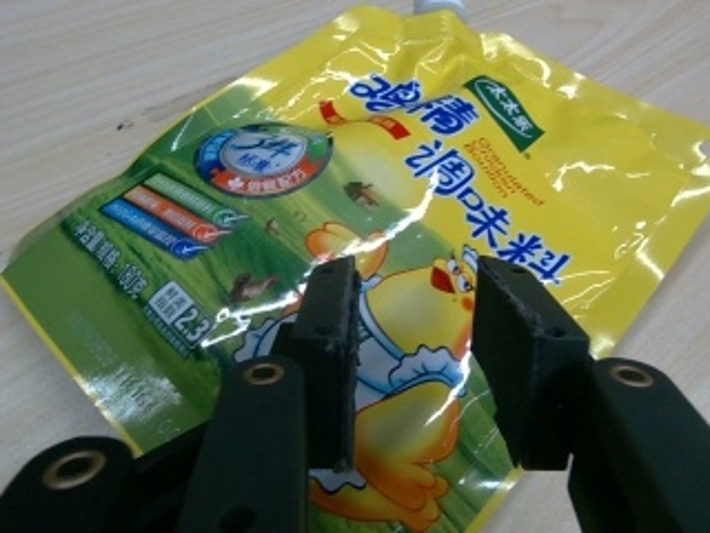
which is deeper pixel (63, 56) or pixel (191, 314)
Pixel (63, 56)
How far does the camera sit from pixel (451, 234)? No need to be exact.
6 inches
From where this photo was taken, how far away is pixel (617, 98)? No need to be exact.
7 inches
Quick one: depth of pixel (271, 132)? No need to be exact.
6 inches
Using depth, how far is pixel (262, 416) from pixel (271, 132)? No need to be exact.
5 inches
